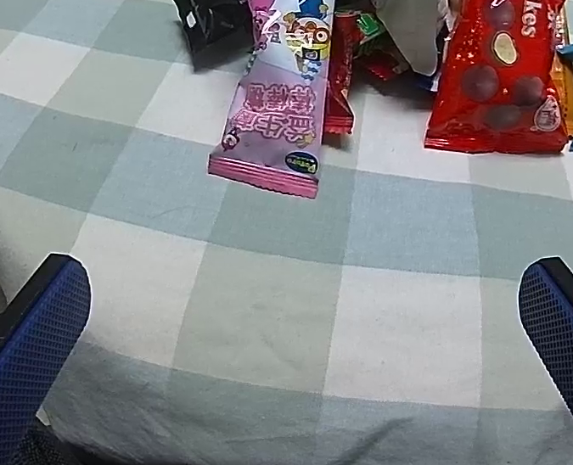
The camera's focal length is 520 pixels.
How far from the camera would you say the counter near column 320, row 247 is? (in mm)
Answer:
approximately 218mm
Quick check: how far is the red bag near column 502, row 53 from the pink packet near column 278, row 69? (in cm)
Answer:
approximately 10.7cm
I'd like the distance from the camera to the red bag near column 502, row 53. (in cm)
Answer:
approximately 22.4cm
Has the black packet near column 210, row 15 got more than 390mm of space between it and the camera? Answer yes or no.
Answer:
no
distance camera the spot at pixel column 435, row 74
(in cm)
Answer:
approximately 25.3cm
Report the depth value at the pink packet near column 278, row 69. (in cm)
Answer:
approximately 22.9cm
